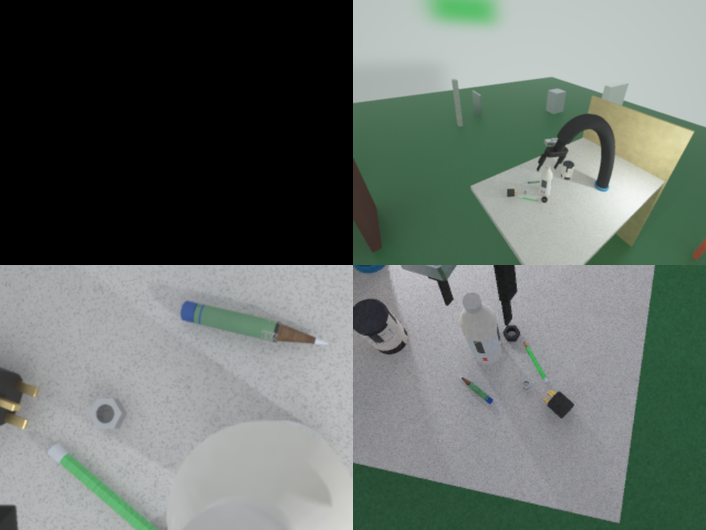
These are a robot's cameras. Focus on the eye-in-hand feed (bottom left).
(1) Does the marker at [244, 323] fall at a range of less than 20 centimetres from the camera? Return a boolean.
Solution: false
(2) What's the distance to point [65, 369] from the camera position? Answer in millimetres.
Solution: 347 millimetres
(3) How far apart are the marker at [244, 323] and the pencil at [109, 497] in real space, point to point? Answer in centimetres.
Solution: 13.8 centimetres
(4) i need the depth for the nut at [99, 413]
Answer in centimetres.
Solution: 33.3 centimetres
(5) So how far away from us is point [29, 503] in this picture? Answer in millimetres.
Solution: 349 millimetres
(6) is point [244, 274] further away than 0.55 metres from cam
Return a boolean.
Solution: false
